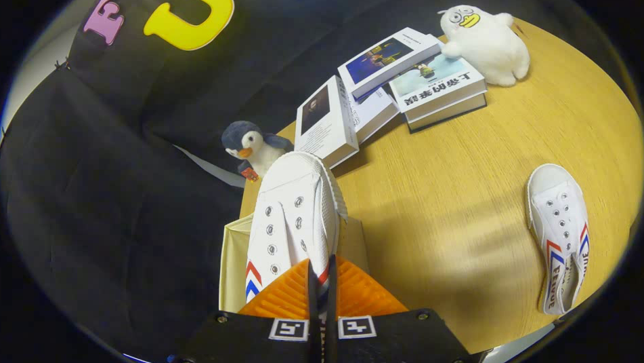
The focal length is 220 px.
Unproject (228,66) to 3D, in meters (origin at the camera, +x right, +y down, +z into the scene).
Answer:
(-0.330, -0.460, 0.632)

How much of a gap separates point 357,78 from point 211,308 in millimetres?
1136

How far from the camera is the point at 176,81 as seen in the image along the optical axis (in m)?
0.648

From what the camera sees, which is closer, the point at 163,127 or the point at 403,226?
the point at 403,226

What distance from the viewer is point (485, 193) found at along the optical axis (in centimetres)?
26.5

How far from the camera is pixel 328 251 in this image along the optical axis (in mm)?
138

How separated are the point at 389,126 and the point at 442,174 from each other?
184mm

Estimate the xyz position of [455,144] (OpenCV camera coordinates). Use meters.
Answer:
(0.231, -0.070, 0.331)

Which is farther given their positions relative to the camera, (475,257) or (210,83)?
(210,83)

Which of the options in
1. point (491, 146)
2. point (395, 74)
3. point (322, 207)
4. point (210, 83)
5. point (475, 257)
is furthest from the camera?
point (210, 83)

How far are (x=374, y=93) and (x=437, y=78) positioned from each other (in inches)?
5.59

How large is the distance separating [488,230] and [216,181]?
1.112 meters

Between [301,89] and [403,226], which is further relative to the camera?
[301,89]

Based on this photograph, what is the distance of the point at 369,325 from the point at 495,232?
278 mm

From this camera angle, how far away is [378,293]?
98 millimetres

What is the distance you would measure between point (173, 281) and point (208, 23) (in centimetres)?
112.9

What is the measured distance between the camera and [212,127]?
34.33 inches

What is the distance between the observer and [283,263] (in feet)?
0.469

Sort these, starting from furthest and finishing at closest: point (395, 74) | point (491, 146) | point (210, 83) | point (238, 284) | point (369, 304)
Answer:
1. point (210, 83)
2. point (395, 74)
3. point (238, 284)
4. point (491, 146)
5. point (369, 304)

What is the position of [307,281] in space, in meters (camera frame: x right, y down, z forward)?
(-0.008, 0.065, 0.114)

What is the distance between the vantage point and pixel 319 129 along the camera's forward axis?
47.0 centimetres

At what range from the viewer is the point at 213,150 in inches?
39.10

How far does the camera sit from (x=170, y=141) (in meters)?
0.909
